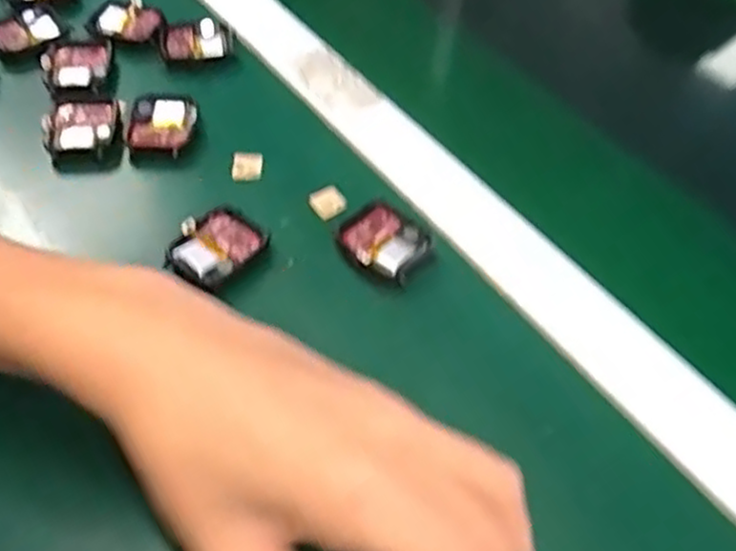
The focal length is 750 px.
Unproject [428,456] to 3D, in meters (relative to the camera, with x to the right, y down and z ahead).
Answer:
(0.019, 0.057, 0.239)

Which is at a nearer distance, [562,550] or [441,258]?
[562,550]

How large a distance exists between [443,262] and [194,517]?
0.592 feet

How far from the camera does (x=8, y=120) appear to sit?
485mm

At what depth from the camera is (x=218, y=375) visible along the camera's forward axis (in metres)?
0.246

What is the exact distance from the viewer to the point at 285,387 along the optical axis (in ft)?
0.813

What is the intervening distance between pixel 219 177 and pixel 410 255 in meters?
0.118

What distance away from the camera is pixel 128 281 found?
0.890 ft

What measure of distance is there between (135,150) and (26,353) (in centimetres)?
18.8

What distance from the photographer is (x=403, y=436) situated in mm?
242

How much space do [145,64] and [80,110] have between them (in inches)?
2.50

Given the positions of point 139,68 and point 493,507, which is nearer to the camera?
point 493,507

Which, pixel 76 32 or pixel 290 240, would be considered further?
pixel 76 32

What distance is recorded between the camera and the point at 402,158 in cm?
42.6

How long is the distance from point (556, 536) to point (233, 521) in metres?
0.131

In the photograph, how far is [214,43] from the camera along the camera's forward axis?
473 mm

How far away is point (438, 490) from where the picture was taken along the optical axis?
230mm

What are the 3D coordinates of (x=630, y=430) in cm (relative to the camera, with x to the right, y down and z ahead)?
(11.4, 6.7, 32.7)

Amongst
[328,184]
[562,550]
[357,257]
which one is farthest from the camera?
[328,184]

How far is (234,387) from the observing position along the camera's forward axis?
24.3 cm

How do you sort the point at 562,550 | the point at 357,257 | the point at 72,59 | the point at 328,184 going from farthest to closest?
the point at 72,59 > the point at 328,184 > the point at 357,257 > the point at 562,550

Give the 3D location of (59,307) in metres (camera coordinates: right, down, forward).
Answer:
(-0.104, 0.011, 0.258)

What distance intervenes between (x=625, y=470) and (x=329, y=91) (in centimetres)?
27.6
